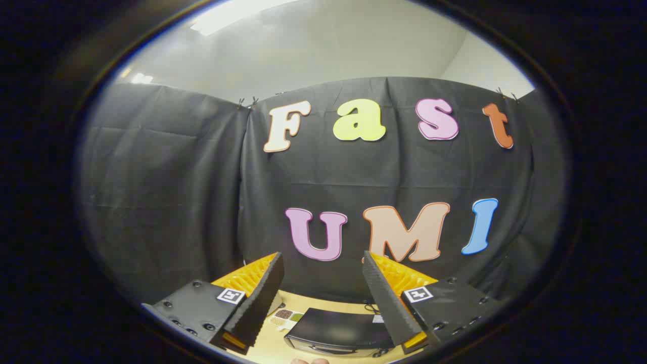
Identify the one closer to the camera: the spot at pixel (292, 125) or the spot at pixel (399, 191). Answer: The spot at pixel (399, 191)
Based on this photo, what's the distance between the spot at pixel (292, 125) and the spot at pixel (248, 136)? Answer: 310 mm
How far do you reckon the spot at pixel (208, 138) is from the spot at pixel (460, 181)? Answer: 1280 mm
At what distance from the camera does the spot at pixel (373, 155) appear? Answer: 669 mm
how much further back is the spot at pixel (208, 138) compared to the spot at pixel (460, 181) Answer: 161 mm
